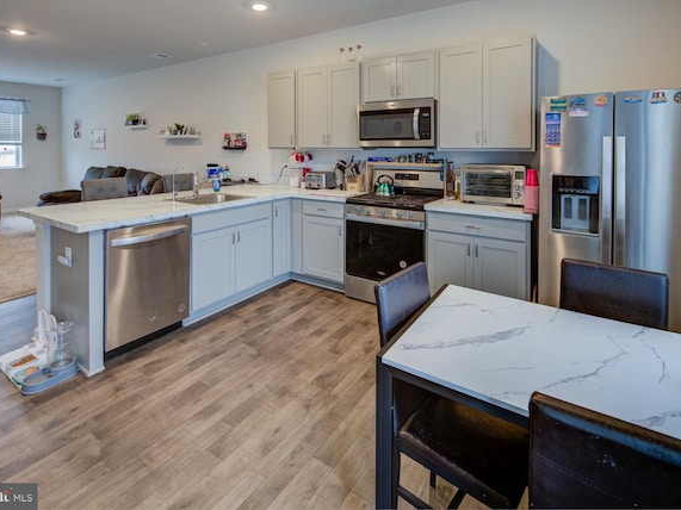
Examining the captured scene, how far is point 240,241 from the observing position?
3.64m

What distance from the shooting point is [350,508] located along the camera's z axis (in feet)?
5.35

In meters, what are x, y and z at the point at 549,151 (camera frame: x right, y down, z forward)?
(1.33, -0.66, 2.69)

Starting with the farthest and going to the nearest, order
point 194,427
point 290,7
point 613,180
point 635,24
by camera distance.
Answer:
point 290,7, point 635,24, point 613,180, point 194,427

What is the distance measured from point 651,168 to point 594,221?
40 centimetres

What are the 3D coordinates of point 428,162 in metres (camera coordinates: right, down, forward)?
(0.82, -0.85, 3.90)

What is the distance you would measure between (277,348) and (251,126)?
3.28 metres

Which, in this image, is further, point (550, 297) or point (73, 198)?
point (73, 198)

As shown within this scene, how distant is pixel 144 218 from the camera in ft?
8.93

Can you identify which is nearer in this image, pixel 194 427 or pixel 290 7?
pixel 194 427

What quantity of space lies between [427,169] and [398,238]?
80 cm

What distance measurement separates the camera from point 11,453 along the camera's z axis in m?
1.89

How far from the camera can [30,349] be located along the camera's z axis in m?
2.62

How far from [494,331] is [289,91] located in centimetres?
371

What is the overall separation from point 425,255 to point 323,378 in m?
1.41

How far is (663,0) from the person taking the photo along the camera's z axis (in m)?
2.90

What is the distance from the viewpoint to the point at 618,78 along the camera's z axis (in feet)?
10.1

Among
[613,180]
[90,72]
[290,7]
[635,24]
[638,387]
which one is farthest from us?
[90,72]

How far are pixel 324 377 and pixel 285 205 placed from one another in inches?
82.1

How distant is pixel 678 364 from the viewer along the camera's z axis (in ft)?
3.83

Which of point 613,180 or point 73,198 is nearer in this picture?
point 613,180

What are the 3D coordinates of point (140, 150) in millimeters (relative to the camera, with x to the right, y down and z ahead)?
(-3319, -1728, 6932)

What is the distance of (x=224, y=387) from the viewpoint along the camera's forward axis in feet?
8.08
